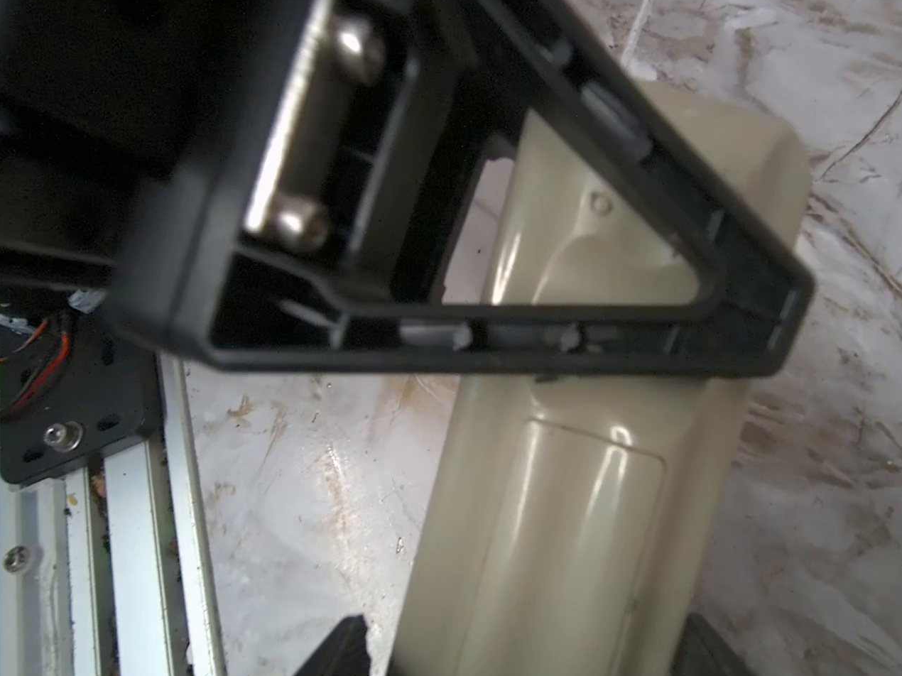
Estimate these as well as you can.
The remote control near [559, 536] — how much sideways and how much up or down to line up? right by 0.3 inches / up by 1.3 inches
